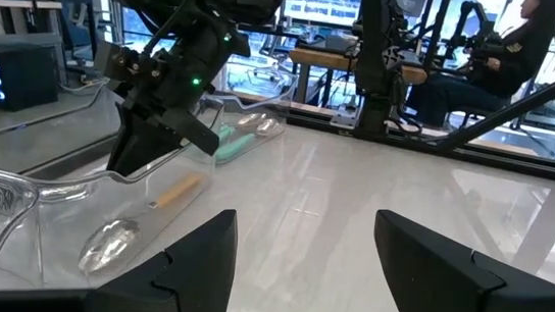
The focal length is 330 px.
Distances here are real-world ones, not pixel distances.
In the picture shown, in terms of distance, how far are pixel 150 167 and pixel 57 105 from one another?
10.298 ft

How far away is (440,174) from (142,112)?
47.1cm

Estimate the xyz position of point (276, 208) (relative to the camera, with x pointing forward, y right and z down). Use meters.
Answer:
(0.408, -0.001, 0.065)

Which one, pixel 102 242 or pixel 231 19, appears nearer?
pixel 102 242

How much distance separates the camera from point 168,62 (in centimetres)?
32.7

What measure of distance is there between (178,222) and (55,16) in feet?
12.054

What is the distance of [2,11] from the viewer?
3059 mm

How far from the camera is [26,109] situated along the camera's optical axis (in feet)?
8.989

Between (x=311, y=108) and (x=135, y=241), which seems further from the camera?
(x=311, y=108)

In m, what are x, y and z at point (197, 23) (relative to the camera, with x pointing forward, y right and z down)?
(0.338, -0.081, -0.134)

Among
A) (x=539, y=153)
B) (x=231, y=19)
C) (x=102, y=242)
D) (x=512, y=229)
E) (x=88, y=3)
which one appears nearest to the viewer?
(x=102, y=242)

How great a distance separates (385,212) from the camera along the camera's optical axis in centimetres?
10.3

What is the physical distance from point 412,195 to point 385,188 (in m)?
0.040

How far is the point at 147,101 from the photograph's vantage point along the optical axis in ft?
1.098

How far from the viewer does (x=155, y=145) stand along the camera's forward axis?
0.362 meters

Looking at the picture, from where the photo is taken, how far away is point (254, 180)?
0.463 meters

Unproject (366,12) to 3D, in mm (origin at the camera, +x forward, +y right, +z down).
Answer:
(551, 147, -236)

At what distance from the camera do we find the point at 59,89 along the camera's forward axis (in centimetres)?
310.7

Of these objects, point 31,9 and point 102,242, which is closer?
point 102,242

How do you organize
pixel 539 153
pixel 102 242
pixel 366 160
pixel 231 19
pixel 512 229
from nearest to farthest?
pixel 102 242, pixel 231 19, pixel 512 229, pixel 366 160, pixel 539 153

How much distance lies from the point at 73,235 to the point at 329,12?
3.501 meters

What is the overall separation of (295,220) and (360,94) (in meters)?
0.361

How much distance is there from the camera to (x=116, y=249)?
0.303m
